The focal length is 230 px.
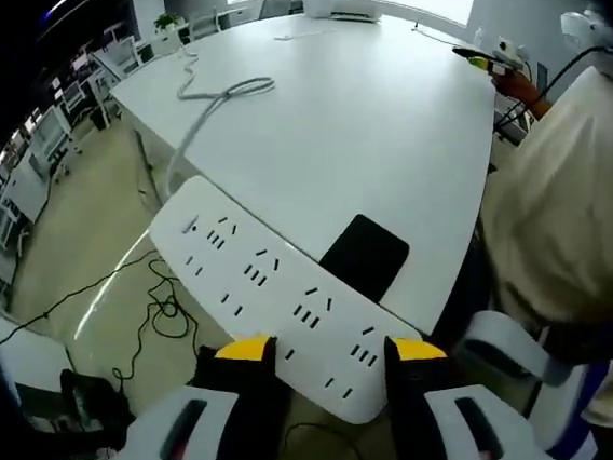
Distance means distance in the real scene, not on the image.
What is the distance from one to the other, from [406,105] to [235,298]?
32.1 centimetres

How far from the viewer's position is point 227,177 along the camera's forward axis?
200 mm

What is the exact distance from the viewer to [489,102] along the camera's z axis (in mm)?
329

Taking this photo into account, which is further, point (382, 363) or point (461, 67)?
point (461, 67)

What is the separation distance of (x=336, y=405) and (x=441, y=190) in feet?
0.662

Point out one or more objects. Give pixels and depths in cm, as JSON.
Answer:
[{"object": "white power strip", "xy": [273, 288], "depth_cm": 13.7}]

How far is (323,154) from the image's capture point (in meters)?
0.210

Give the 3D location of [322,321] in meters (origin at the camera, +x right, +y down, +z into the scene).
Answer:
(0.009, 0.054, 0.126)

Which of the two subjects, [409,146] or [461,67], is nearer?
[409,146]

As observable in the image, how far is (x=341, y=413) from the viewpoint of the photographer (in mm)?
99

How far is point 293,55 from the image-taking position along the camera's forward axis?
38.3cm

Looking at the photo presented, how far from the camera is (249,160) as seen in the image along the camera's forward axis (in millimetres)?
210

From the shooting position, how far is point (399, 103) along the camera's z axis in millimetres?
271

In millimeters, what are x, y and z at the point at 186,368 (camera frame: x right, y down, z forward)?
(-519, 569, 720)

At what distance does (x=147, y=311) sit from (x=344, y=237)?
109.9cm

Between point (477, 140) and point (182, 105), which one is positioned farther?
point (182, 105)

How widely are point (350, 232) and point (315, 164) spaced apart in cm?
7.7

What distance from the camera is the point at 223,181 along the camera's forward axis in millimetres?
198
